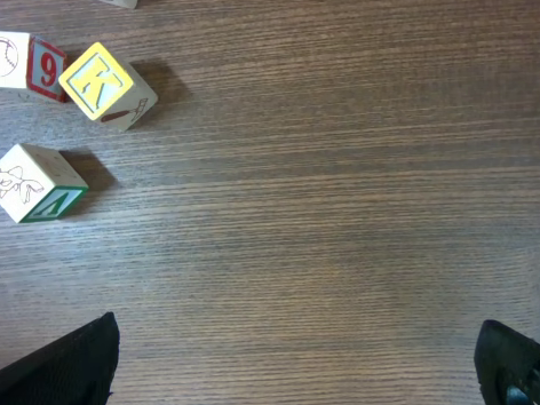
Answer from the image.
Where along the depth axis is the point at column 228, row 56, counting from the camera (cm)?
21.7 cm

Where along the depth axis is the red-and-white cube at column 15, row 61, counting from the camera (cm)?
20.0 cm

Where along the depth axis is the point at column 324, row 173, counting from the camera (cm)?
21.0 cm

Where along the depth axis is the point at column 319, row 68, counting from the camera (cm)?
21.0 cm

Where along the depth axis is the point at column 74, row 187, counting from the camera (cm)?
21.3 cm

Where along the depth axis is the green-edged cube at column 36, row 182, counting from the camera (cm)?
19.8 cm

